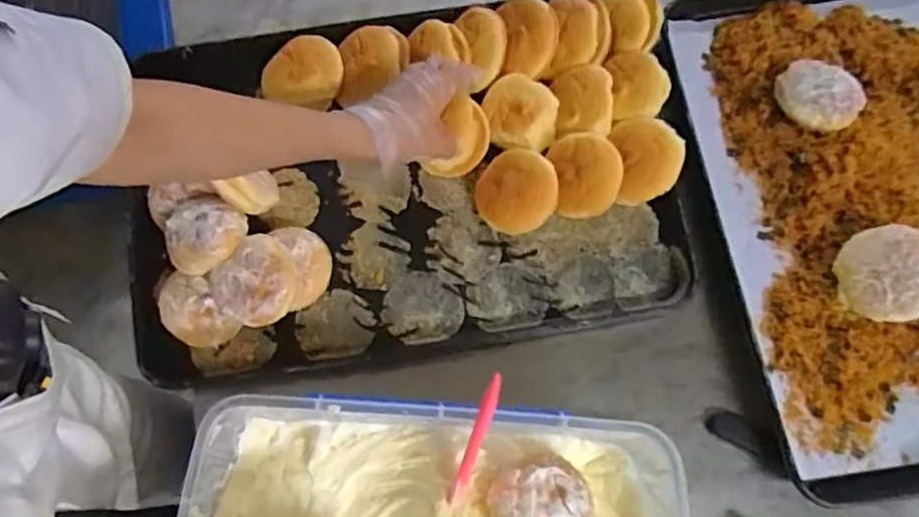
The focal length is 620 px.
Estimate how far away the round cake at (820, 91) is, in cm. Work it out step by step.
Edge pixels: (773, 97), (867, 97)
Actual size: about 10.4 cm
Size in pixels = 867 - 773 = 94 px
Depth = focal length * actual size / size in pixels = 620 * 10.4 / 94 = 68.6 cm
